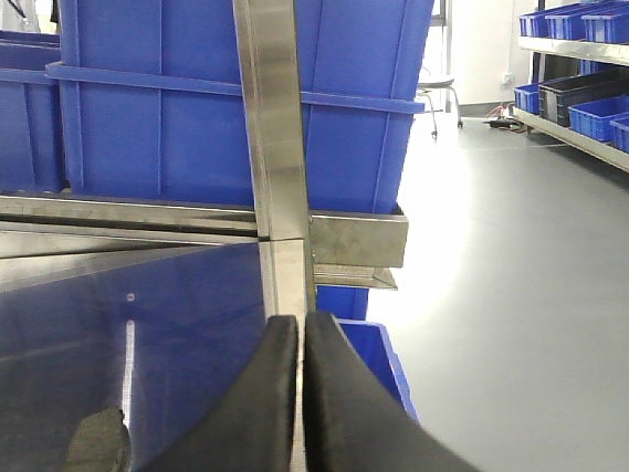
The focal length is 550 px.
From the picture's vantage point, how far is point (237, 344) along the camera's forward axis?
0.46 meters

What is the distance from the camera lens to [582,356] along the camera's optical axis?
2.04 m

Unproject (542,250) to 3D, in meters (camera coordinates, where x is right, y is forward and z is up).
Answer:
(1.171, 2.897, -0.072)

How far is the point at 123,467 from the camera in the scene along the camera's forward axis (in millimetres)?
330

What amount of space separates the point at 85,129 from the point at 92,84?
0.06 m

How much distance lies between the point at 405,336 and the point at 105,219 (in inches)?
66.98

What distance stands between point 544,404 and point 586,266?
3.668ft

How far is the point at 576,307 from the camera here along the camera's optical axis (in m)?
2.36

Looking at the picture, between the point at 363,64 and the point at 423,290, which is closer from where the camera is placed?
the point at 363,64

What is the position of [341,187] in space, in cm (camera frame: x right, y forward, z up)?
(3.7, 76.3, 6.8)

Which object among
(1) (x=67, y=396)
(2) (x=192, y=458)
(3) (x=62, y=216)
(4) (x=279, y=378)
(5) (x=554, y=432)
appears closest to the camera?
(2) (x=192, y=458)

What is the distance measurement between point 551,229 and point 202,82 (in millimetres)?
2866

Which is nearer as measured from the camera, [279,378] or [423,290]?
[279,378]

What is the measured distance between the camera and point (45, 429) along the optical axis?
0.37 meters

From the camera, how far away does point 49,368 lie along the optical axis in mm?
433

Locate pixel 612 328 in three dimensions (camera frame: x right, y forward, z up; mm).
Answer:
(1154, 2202, -359)

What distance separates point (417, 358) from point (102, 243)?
161.3cm

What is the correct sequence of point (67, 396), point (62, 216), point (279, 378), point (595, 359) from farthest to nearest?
point (595, 359)
point (62, 216)
point (67, 396)
point (279, 378)

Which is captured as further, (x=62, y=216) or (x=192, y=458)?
(x=62, y=216)

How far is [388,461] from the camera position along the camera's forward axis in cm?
6.7

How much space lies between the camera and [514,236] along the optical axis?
3.08 meters

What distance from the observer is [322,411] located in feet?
0.27

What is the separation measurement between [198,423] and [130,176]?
27.02 inches
